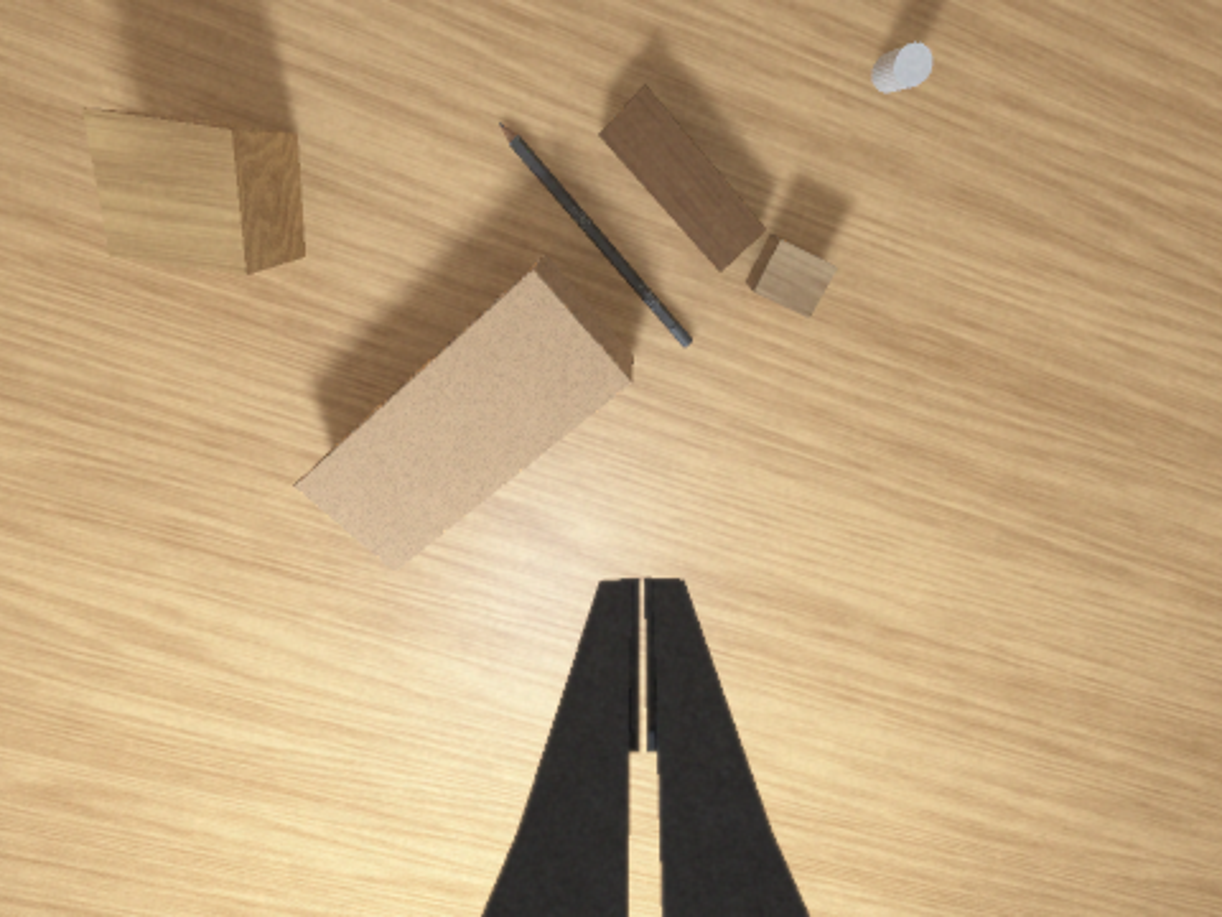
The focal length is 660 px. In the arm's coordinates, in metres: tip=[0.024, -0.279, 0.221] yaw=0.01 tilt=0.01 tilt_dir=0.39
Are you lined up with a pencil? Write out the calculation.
Pencil: pixel (594, 235)
Going straight down, the gripper lands at: (636, 296)
Error right in the image ≈ -0.023 m
Error up in the image ≈ 0.033 m
Image right, in the arm's axes = (cos(yaw), sin(yaw)) = (cos(0.01), sin(0.01)) = (1.000, 0.010)
Image up, in the arm's axes = (-sin(yaw), cos(yaw)) = (-0.010, 1.000)
Move = error right × image right + error up × image up = -0.023 × (1.000, 0.010) + 0.033 × (-0.010, 1.000) = (-0.023, 0.033) m
Target = tip + move = (0.024, -0.279) + (-0.023, 0.033) = (0.001, -0.246) m
Distance to move = √((-0.023)² + 0.033²) = 0.040 m
Lined up (within 0.02 m)? 0.040 ≥ 0.02, so no
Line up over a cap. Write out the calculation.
Cap: pixel (902, 67)
Going straight down, the gripper lands at: (636, 296)
Error right in the image ≈ 0.120 m
Error up in the image ≈ 0.107 m
Image right, in the arm's axes = (cos(yaw), sin(yaw)) = (cos(0.01), sin(0.01)) = (1.000, 0.010)
Image up, in the arm's axes = (-sin(yaw), cos(yaw)) = (-0.010, 1.000)
Move = error right × image right + error up × image up = 0.120 × (1.000, 0.010) + 0.107 × (-0.010, 1.000) = (0.119, 0.108) m
Target = tip + move = (0.024, -0.279) + (0.119, 0.108) = (0.143, -0.171) m
Distance to move = √(0.119² + 0.108²) = 0.161 m
Lined up before the move (within 0.02 m)? 0.161 ≥ 0.02, so no
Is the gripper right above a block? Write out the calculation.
Block: pixel (681, 179)
Going straight down, the gripper lands at: (636, 296)
Error right in the image ≈ 0.022 m
Error up in the image ≈ 0.061 m
Image right, in the arm's axes = (cos(yaw), sin(yaw)) = (cos(0.01), sin(0.01)) = (1.000, 0.010)
Image up, in the arm's axes = (-sin(yaw), cos(yaw)) = (-0.010, 1.000)
Move = error right × image right + error up × image up = 0.022 × (1.000, 0.010) + 0.061 × (-0.010, 1.000) = (0.021, 0.061) m
Target = tip + move = (0.024, -0.279) + (0.021, 0.061) = (0.045, -0.218) m
Distance to move = √(0.021² + 0.061²) = 0.065 m
Lined up (within 0.02 m)? 0.065 ≥ 0.02, so no
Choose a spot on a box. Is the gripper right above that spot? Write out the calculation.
Box: pixel (472, 416)
Going straight down, the gripper lands at: (636, 296)
Error right in the image ≈ -0.087 m
Error up in the image ≈ -0.051 m
Image right, in the arm's axes = (cos(yaw), sin(yaw)) = (cos(0.01), sin(0.01)) = (1.000, 0.010)
Image up, in the arm's axes = (-sin(yaw), cos(yaw)) = (-0.010, 1.000)
Move = error right × image right + error up × image up = -0.087 × (1.000, 0.010) + (-0.051) × (-0.010, 1.000) = (-0.086, -0.052) m
Target = tip + move = (0.024, -0.279) + (-0.086, -0.052) = (-0.062, -0.331) m
Distance to move = √((-0.086)² + (-0.052)²) = 0.100 m
Lined up (within 0.02 m)? 0.100 ≥ 0.02, so no
